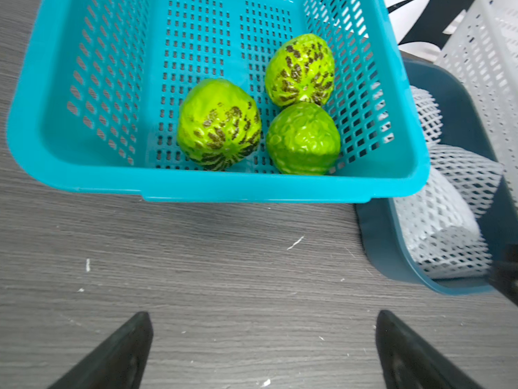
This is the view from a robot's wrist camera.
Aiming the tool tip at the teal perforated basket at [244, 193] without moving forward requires 0.8 centimetres left and 3.0 centimetres up.
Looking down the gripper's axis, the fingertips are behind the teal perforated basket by 5.5 centimetres.
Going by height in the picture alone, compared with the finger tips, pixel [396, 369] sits lower.
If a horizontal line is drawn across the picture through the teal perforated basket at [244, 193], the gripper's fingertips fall below it.
